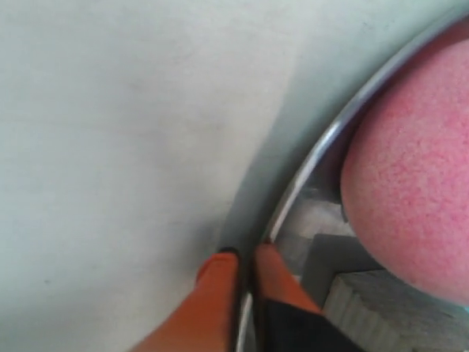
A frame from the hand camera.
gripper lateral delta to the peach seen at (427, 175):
right 0.04 meters
